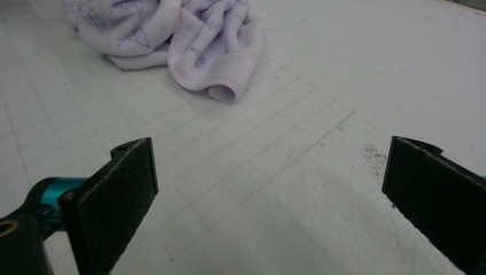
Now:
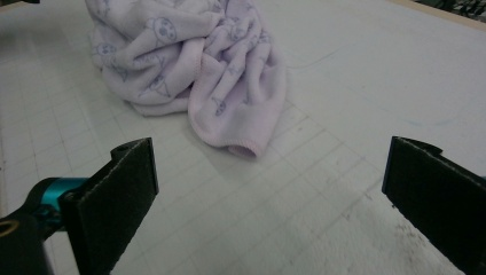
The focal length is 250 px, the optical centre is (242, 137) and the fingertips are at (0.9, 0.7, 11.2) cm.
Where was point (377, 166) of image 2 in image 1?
[348, 105]
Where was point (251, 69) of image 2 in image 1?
[229, 25]
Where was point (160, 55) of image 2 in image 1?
[139, 4]
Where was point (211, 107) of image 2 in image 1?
[191, 56]
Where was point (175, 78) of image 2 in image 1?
[155, 27]
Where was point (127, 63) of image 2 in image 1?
[105, 10]
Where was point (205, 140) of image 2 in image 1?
[186, 86]
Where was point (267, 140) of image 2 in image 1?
[245, 84]
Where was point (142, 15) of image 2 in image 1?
out of view
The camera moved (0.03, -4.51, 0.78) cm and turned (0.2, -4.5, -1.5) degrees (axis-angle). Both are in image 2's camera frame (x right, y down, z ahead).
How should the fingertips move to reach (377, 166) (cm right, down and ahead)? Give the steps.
In image 1: (348, 105)
Lens distortion: small
With the camera's turn undone = (348, 105) rotated by (-0.2, 4.5, 1.5) degrees = (373, 108)
Disparity in y = 108 − 166 = -58 px
Pixels from centre = 108 − 137 = -29 px
Depth = (focal length × move down − pixels from centre × move ahead) / disparity = (250 × (-4.51) − (-29) × 0.78) / (-58) = (-1127.5 − (-22.62)) / (-58) = -1104.88 / (-58) = 19.0 cm
Right of the camera = (x − centre x) × depth / focal length = (377 − 242) × 19.0 / 250 = 10.3 cm
Down from the camera = (y − centre y) × depth / focal length = (166 − 137) × 19.0 / 250 = 2.2 cm
From the fingertips = (right, down, depth) − fingertips = (10.3, 2.2, 19.0) − (0.9, 0.7, 11.2) = (9.4, 1.5, 7.8) cm
Would closing now pinch that exact spot? no
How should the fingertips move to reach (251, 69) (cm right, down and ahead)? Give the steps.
In image 1: (229, 25)
Lens distortion: small
With the camera's turn undone = (229, 25) rotated by (-0.2, 4.5, 1.5) degrees = (252, 26)
Disparity in y = 26 − 69 = -43 px
Pixels from centre = 26 − 137 = -111 px
Depth = (focal length × move down − pixels from centre × move ahead) / disparity = (250 × (-4.51) − (-111) × 0.78) / (-43) = (-1127.5 − (-86.58)) / (-43) = -1040.92 / (-43) = 24.2 cm
Right of the camera = (x − centre x) × depth / focal length = (251 − 242) × 24.2 / 250 = 0.9 cm
Down from the camera = (y − centre y) × depth / focal length = (69 − 137) × 24.2 / 250 = -6.6 cm
From the fingertips = (right, down, depth) − fingertips = (0.9, -6.6, 24.2) − (0.9, 0.7, 11.2) = (0.0, -7.3, 13.0) cm
Would closing now pinch that exact spot? no
